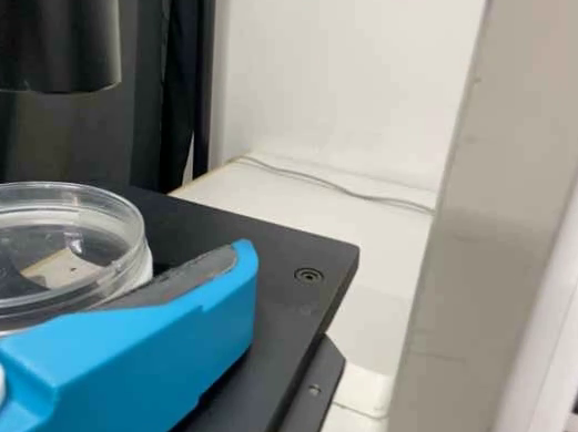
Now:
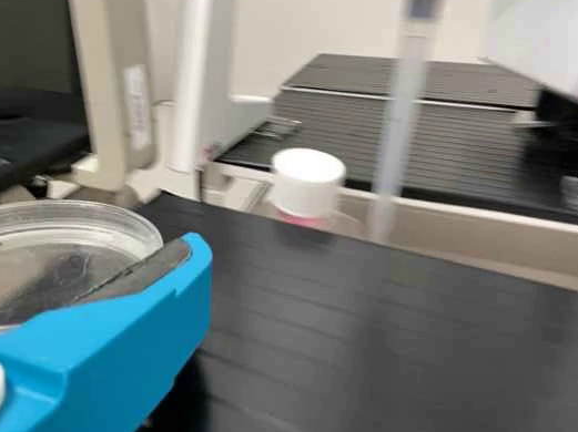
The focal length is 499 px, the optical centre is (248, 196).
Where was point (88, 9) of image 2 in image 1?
out of view
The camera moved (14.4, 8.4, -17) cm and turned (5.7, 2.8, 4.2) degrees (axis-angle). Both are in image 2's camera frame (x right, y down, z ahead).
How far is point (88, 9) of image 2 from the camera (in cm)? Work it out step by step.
Same point in image 1: out of view, so can't triangulate
Depth ~ 26.8 cm
